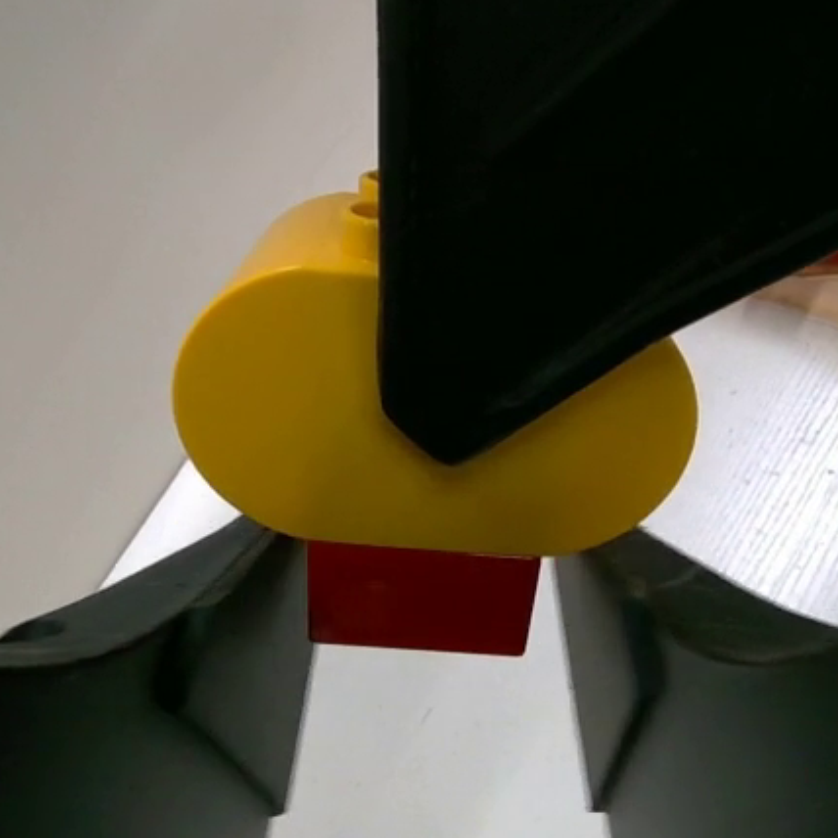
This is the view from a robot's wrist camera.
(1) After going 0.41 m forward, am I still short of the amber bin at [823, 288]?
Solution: No
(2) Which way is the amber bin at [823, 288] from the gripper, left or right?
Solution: Pretty sure it's right.
